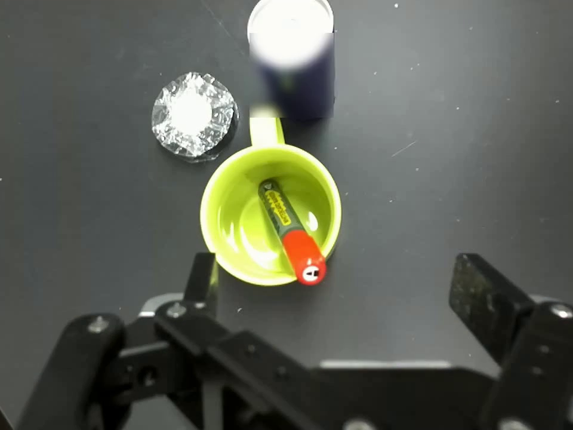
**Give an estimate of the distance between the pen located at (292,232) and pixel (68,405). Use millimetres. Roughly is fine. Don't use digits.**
Two hundred nine millimetres

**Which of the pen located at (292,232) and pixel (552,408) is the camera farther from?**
The pen located at (292,232)

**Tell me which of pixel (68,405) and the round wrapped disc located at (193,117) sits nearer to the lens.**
Pixel (68,405)

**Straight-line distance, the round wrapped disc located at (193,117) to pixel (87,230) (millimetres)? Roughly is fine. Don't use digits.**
One hundred forty-one millimetres

